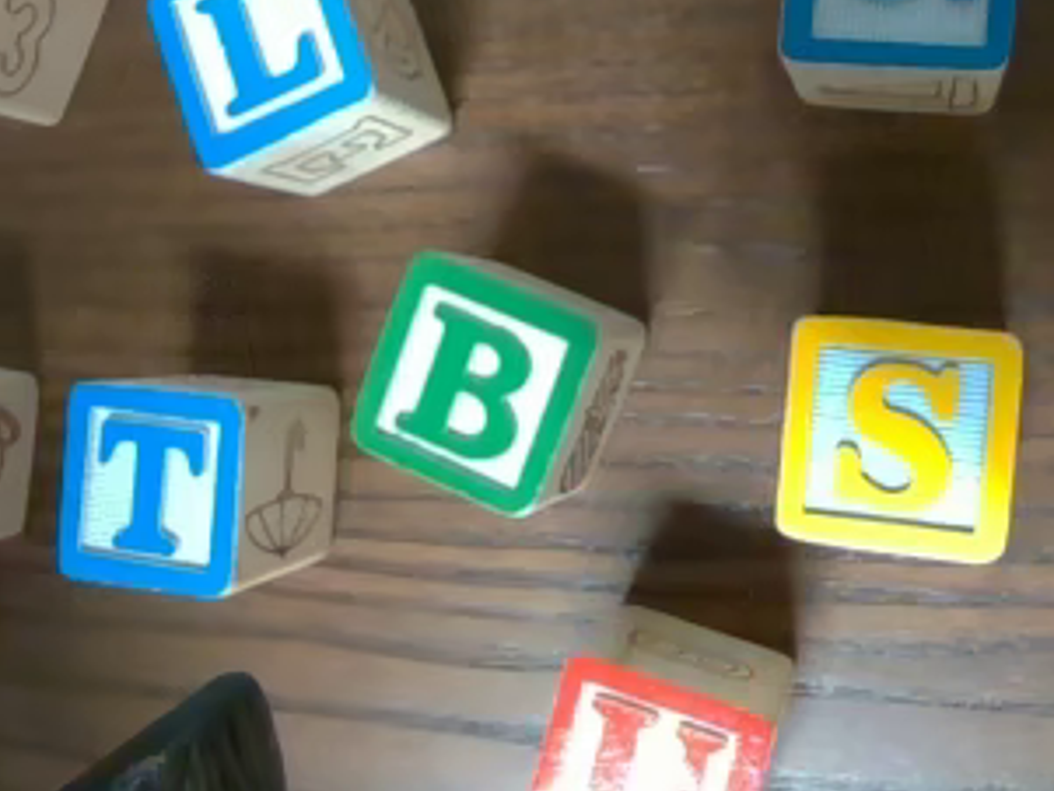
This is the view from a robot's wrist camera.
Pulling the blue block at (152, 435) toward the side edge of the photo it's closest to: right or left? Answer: Left
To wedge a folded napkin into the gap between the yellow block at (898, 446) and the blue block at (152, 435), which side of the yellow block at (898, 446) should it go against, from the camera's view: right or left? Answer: Left
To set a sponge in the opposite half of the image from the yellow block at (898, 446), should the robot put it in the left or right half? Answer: Left
